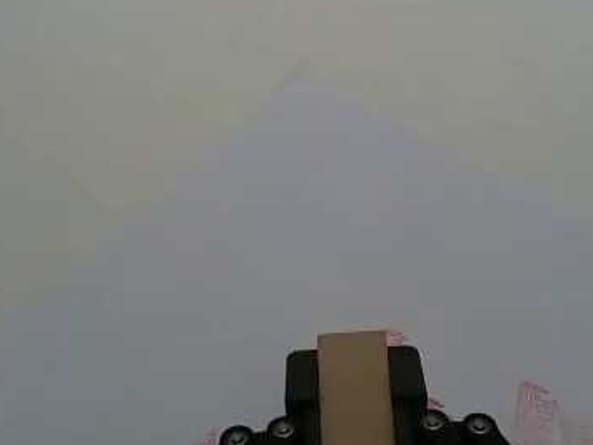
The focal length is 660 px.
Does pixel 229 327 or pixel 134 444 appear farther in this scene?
pixel 229 327

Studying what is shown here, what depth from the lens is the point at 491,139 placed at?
0.262 meters

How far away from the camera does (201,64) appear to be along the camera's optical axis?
0.280m

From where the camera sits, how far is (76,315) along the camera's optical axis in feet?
0.710

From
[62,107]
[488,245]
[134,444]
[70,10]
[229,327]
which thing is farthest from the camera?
[70,10]

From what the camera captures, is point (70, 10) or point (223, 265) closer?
point (223, 265)

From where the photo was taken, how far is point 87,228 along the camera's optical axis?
235 millimetres

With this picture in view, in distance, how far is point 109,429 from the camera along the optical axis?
19.7cm

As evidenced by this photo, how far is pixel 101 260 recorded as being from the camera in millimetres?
228

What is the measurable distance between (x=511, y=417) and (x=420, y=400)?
6.2cm

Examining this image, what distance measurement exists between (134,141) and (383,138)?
0.320 feet

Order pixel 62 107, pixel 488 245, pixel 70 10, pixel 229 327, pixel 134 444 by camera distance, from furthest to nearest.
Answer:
pixel 70 10 > pixel 62 107 > pixel 488 245 > pixel 229 327 > pixel 134 444

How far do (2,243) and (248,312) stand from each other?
89mm

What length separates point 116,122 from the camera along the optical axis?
0.262 meters

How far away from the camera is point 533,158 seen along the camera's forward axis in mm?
257

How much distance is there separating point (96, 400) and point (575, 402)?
14.8 centimetres

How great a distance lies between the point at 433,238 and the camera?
0.777 ft

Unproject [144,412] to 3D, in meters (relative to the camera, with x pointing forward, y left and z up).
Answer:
(0.199, 0.045, -0.056)

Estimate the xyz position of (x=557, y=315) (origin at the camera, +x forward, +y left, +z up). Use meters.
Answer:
(0.221, -0.089, -0.032)

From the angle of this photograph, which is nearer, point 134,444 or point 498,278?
point 134,444

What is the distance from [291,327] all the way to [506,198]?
0.319 feet

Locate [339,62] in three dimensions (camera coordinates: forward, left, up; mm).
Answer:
(283, -19, 69)
